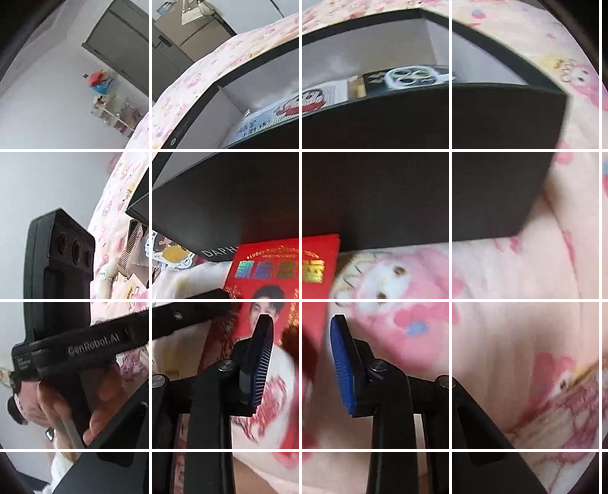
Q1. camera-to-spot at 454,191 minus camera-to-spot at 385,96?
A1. approx. 0.031m

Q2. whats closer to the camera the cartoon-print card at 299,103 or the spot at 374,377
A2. the spot at 374,377

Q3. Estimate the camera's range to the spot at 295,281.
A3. approx. 0.142m

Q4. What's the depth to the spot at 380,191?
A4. approx. 0.107m

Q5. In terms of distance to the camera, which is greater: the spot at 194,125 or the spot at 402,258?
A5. the spot at 194,125

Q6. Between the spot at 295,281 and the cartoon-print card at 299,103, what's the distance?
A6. approx. 0.189m

